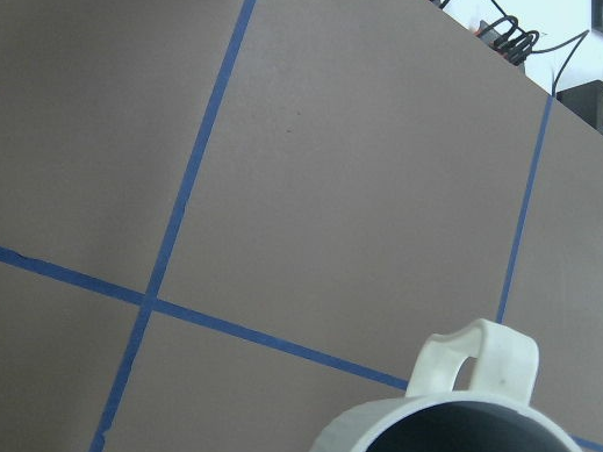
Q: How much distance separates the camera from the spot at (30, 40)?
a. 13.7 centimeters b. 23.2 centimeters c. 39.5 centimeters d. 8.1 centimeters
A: c
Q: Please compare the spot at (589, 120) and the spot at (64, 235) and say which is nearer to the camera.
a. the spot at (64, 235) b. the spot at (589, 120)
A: a
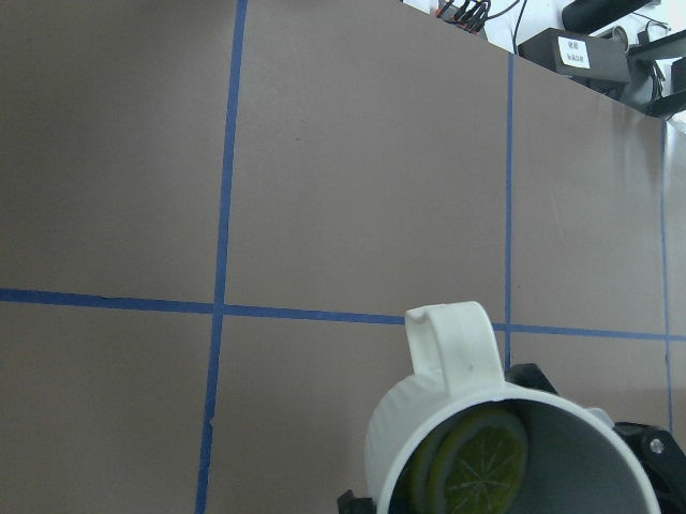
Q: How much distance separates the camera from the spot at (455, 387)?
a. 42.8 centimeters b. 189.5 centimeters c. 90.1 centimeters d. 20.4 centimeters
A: d
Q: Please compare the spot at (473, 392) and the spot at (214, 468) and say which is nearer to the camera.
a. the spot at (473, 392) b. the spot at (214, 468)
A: a
